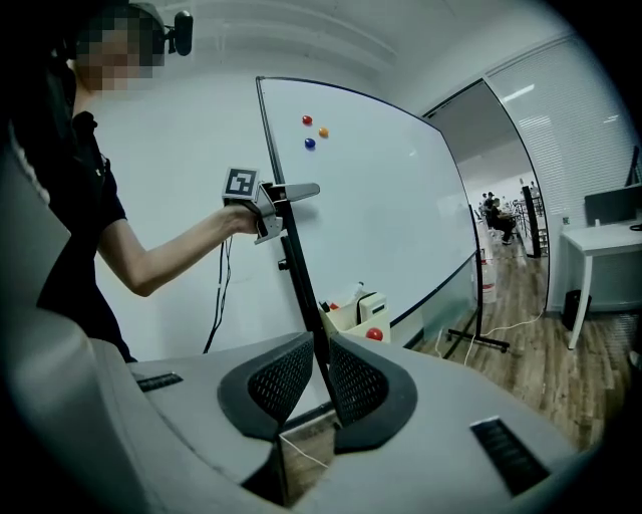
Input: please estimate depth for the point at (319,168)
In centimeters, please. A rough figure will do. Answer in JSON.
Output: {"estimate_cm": 35}
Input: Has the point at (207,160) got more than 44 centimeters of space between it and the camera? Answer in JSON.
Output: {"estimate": true}
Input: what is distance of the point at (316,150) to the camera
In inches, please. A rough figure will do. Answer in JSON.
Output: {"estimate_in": 14}
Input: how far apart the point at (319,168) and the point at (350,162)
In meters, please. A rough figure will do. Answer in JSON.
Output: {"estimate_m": 0.11}
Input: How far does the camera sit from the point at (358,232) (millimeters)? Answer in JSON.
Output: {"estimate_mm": 381}
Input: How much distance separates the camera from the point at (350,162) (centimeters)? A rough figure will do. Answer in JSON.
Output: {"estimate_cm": 39}
